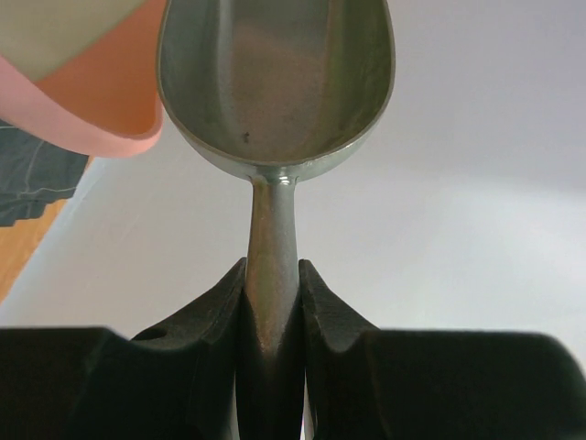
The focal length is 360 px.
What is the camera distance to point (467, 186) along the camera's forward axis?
0.485m

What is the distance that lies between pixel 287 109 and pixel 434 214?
40.4cm

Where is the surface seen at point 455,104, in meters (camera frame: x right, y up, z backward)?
(0.217, 0.149, -0.464)

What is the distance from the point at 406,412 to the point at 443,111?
1.651 feet

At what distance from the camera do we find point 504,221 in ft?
1.612

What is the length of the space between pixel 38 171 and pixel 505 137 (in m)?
0.552

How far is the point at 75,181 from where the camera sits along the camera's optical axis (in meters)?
0.403

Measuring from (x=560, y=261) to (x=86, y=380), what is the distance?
0.615 m

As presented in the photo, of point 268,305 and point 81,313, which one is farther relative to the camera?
point 81,313

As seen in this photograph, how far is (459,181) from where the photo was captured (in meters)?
0.484

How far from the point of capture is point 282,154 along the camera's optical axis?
0.475 ft

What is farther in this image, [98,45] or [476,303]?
[476,303]

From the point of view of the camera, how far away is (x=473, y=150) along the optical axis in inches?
18.70

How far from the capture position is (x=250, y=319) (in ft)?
0.327

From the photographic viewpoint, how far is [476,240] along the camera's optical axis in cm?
49.9

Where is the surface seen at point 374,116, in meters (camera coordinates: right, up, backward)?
(0.028, 0.033, -0.118)

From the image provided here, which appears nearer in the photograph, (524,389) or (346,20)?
(524,389)
